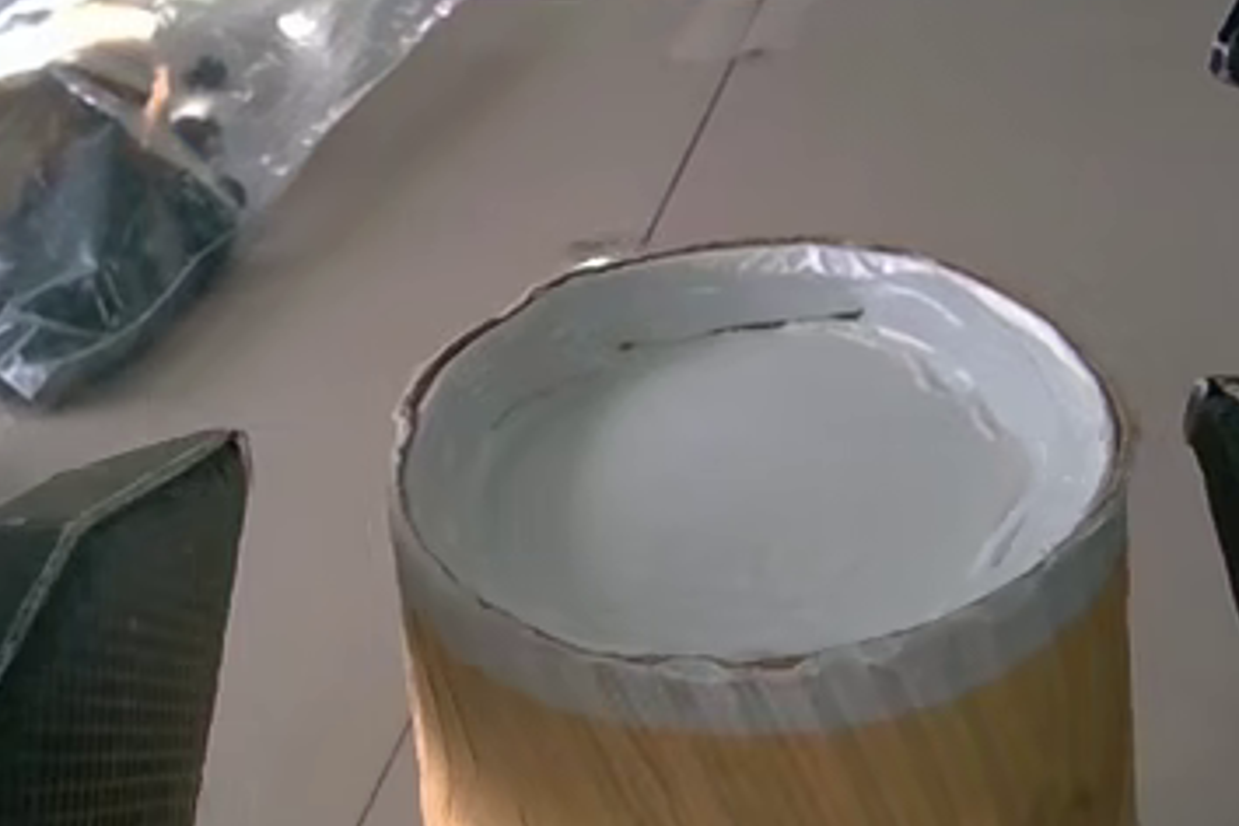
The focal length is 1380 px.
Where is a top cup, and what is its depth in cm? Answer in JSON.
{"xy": [764, 733], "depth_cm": 8.3}
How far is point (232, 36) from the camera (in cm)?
59.5
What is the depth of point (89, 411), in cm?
44.3
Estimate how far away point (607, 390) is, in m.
0.112
